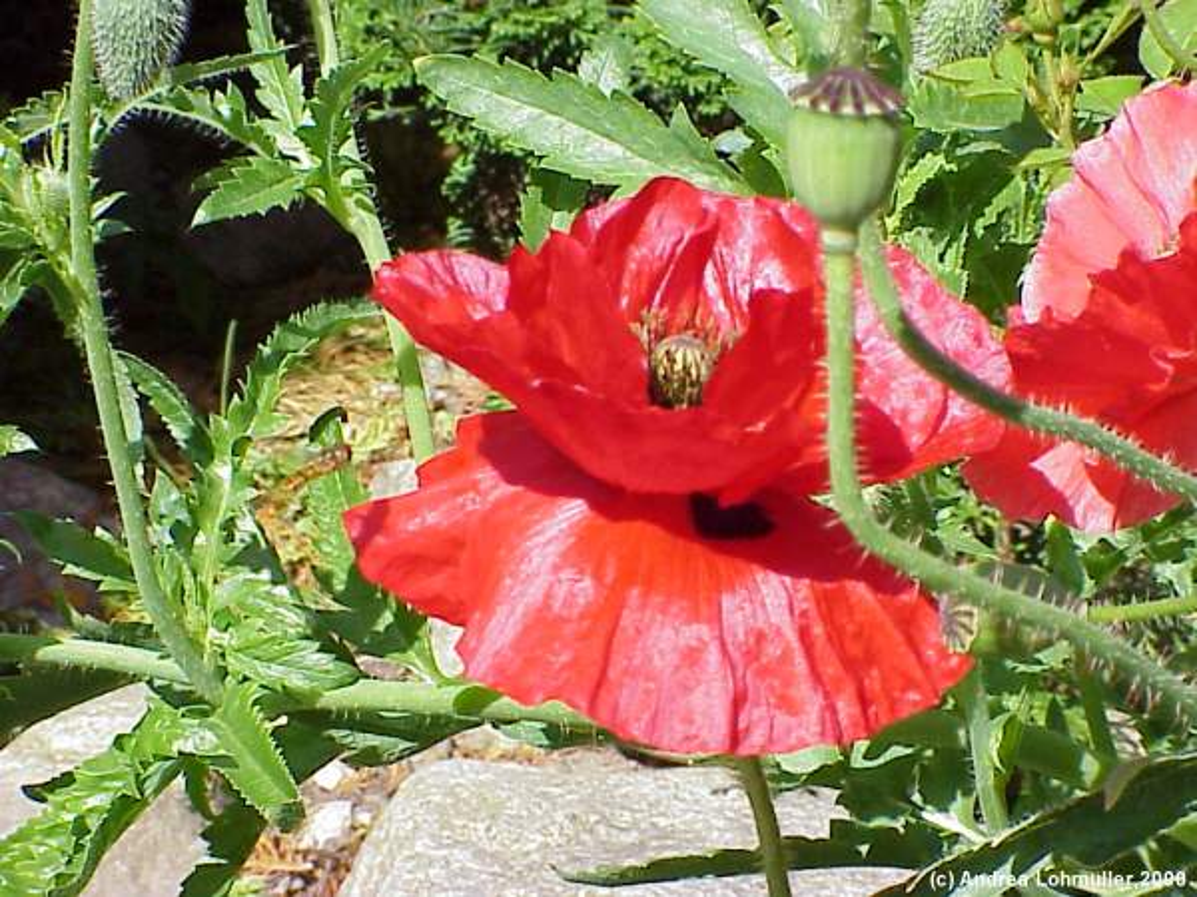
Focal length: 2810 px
(1) What width must the gripper clear to close on the red poppy flower at x=671, y=479 in centimeters? Roughly is fine.
Solution: 8 cm
(2) Can you estimate how long the poppy petal at x=669, y=606 is in centimeters? Roughly is fine.
Solution: 8 cm
(3) camera to the green seed pod at x=844, y=146 distance pls
(Unit: centimeters) Roughly is fine.
Solution: 30 cm
(4) The red poppy flower at x=671, y=479 is how far from the camera in centimeters? Roughly is fine.
Solution: 35 cm
(5) Where along the depth axis is the poppy petal at x=669, y=606, counting from the camera in centimeters? Roughly is fine.
Solution: 35 cm
(6) is the green seed pod at x=844, y=146 thinner than 3 cm across
Solution: yes
(7) Next, the distance between the poppy petal at x=669, y=606 and the green seed pod at x=844, y=146. (Unit: centimeters) Roughly is fine.
Solution: 7 cm
